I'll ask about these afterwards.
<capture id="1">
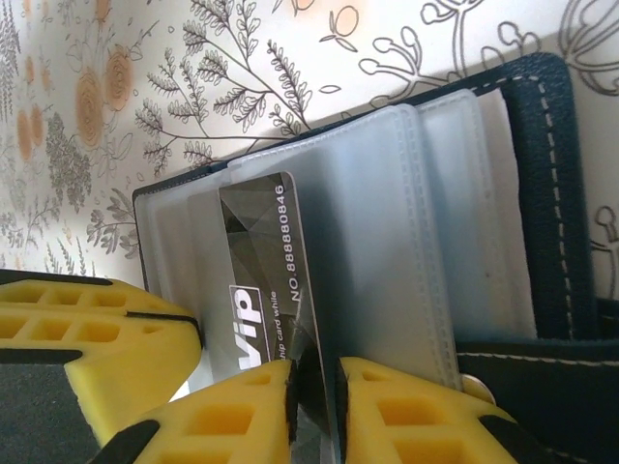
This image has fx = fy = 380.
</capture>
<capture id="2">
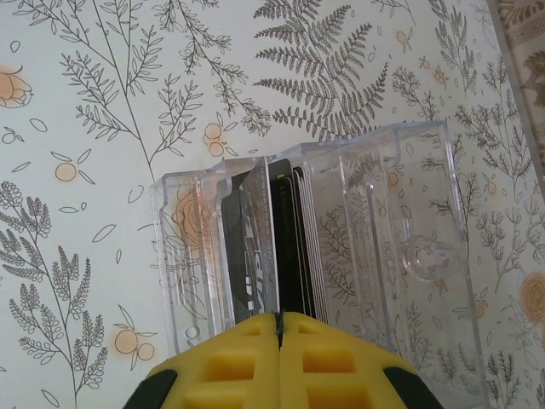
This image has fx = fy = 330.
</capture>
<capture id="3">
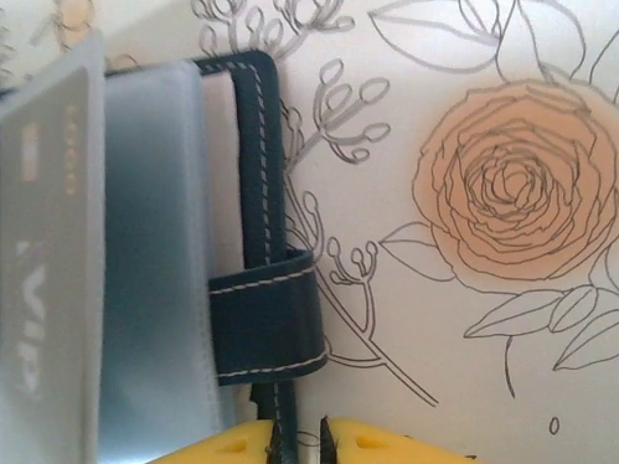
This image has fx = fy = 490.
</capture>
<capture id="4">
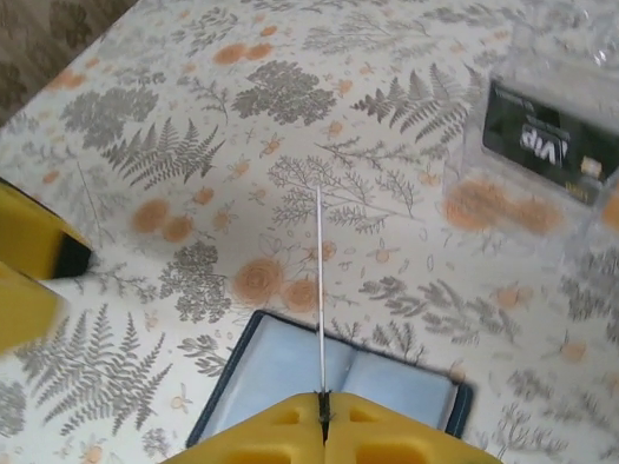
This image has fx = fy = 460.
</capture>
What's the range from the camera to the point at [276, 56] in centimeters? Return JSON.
{"result_cm": 52.8}

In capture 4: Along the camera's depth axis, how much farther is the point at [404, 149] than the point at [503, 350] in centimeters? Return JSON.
{"result_cm": 11.5}

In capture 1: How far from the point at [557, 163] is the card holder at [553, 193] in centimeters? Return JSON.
{"result_cm": 0.5}

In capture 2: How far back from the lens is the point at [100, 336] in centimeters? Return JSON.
{"result_cm": 16.2}

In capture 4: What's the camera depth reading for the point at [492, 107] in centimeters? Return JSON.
{"result_cm": 30.3}

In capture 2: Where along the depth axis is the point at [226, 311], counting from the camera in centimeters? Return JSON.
{"result_cm": 16.8}

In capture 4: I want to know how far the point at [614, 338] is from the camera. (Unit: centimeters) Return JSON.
{"result_cm": 25.8}

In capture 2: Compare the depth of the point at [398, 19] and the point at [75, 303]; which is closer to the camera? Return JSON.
{"result": "point at [75, 303]"}

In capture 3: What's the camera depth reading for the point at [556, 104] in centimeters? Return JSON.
{"result_cm": 9.3}

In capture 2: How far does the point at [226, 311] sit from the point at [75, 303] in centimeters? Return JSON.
{"result_cm": 7.3}

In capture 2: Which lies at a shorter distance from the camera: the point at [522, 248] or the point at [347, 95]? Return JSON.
{"result": "point at [347, 95]"}

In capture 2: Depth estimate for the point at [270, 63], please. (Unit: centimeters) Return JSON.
{"result_cm": 20.5}

